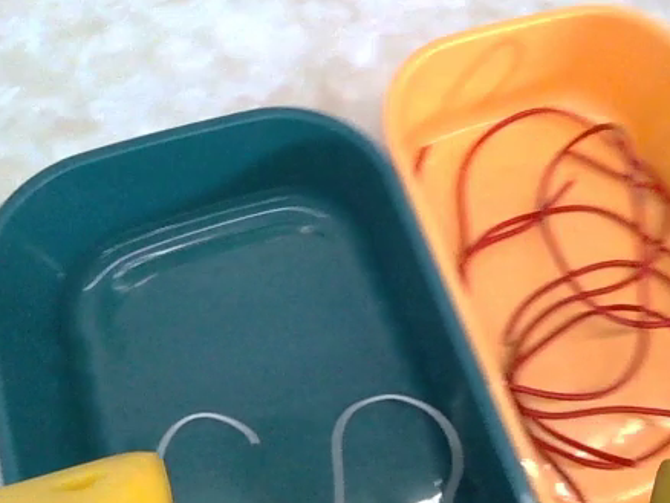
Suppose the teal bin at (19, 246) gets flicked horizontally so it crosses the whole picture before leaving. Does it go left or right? right
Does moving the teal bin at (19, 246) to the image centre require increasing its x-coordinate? yes
